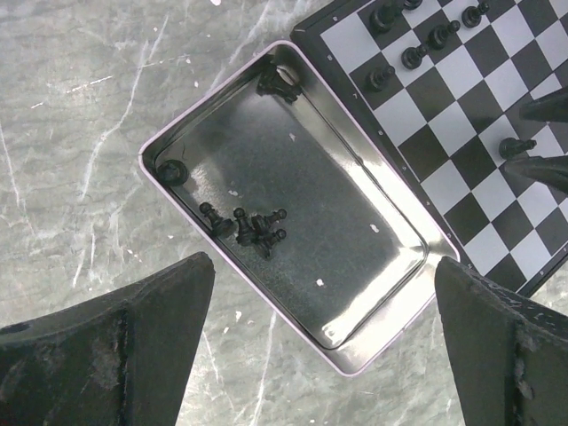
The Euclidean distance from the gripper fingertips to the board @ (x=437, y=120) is 0.190 m.
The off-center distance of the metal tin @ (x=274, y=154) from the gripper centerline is 0.040 m to the left.
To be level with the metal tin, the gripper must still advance 0.125 m.
